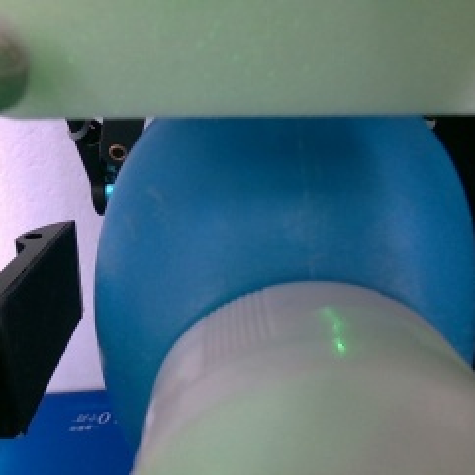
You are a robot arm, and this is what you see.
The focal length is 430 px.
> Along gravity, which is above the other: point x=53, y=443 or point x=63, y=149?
point x=53, y=443
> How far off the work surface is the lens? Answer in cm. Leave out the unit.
24.9
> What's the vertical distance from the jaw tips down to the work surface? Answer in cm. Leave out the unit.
14.4
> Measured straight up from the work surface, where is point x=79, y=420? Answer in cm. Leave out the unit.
3.1
